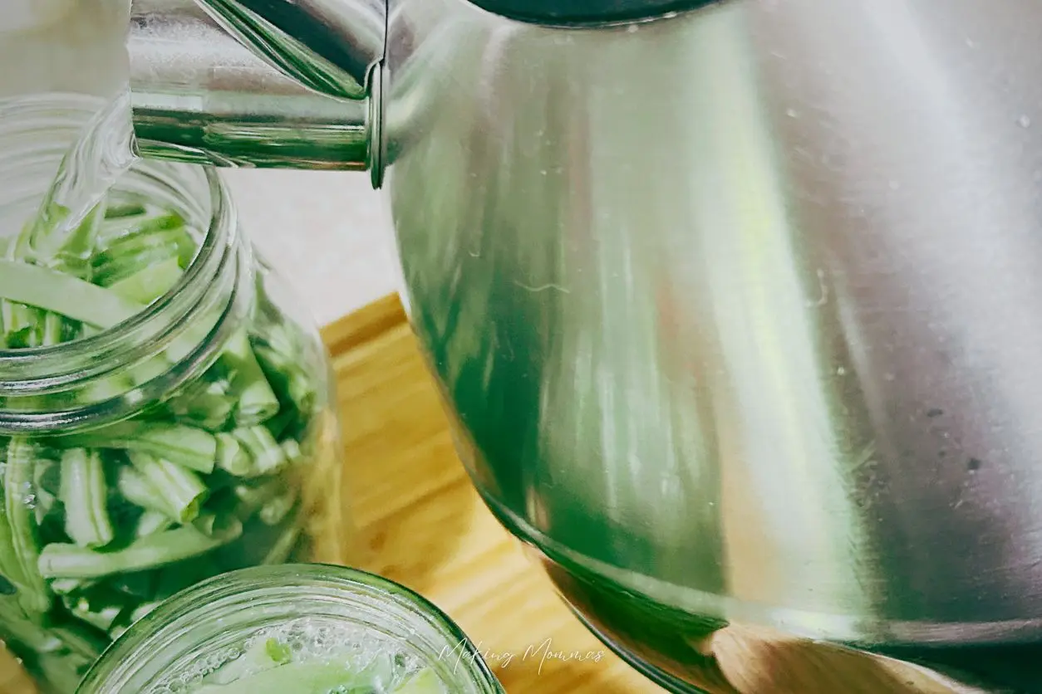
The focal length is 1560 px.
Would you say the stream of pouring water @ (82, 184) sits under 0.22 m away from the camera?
no
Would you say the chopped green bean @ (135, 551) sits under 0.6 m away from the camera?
yes
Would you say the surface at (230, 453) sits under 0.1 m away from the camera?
no
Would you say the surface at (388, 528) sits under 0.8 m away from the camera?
yes
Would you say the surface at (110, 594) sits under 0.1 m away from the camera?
no
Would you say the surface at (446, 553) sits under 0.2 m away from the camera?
no
